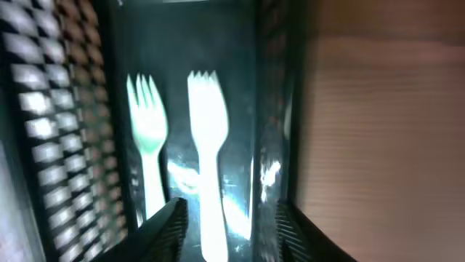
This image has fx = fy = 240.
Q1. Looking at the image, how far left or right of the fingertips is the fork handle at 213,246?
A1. Left: 1.5 centimetres

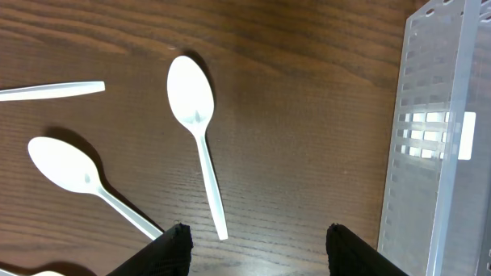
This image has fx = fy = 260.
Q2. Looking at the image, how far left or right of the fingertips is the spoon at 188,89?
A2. Left: 5.9 centimetres

